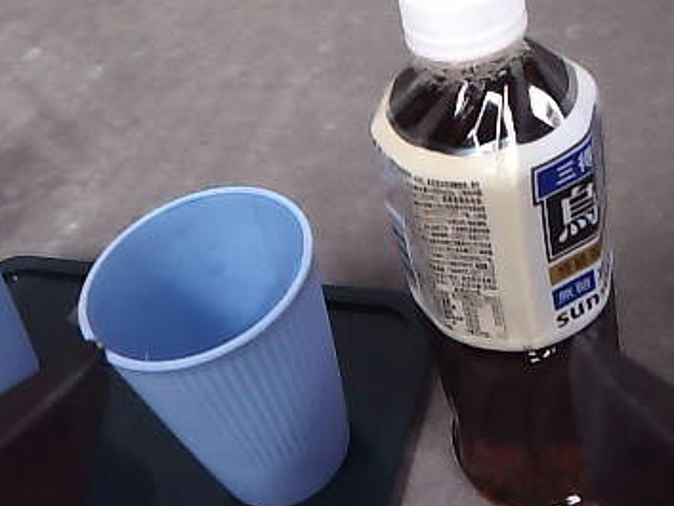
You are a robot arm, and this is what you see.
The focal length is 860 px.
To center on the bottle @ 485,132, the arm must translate right.
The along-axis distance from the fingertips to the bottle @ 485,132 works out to 94mm.
